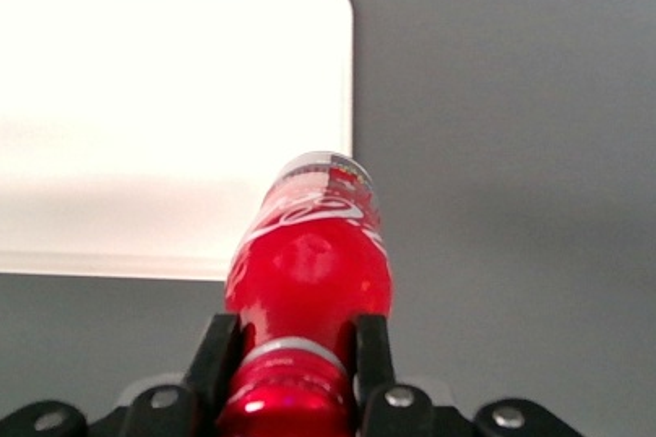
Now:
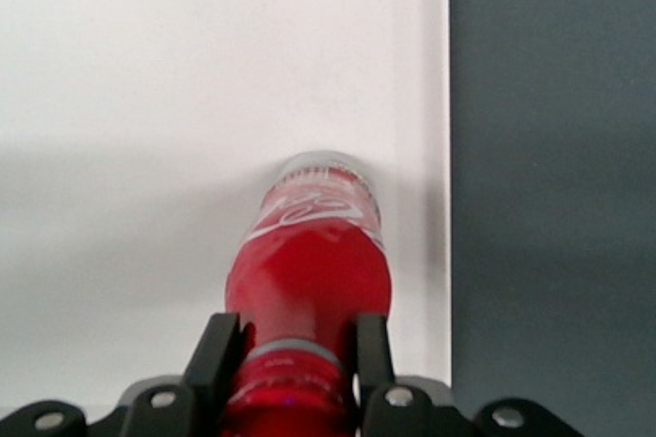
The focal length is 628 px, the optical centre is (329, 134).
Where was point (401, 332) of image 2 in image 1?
hidden
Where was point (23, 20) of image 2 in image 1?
[120, 33]
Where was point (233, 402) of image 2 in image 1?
on the gripper
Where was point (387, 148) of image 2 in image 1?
[315, 114]
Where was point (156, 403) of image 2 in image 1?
on the gripper
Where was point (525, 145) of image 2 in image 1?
[393, 116]
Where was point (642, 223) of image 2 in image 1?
[460, 165]
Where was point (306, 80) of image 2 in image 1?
[272, 73]
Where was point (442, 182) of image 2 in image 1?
[345, 135]
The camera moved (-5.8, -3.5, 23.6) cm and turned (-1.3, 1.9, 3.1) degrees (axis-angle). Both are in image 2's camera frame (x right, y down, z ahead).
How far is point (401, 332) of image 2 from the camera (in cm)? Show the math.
Same point in image 1: hidden, so can't triangulate
Depth ≈ 31.8 cm
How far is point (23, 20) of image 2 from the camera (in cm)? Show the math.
Same point in image 1: (120, 33)
Lens distortion: small
Without the rotation = (120, 33) rotated by (1.3, -1.9, -3.1) degrees = (90, 29)
Parallax in x = 90 − 23 = 67 px
Pixels from centre = 90 − 329 = -239 px
Depth = (focal length × move right − pixels from centre × move ahead) ÷ parallax = (628 × (-5.8) − (-239) × 23.6) ÷ 67 = (-3642.4 − (-5640.4)) ÷ 67 = 1998 ÷ 67 = 29.8 cm
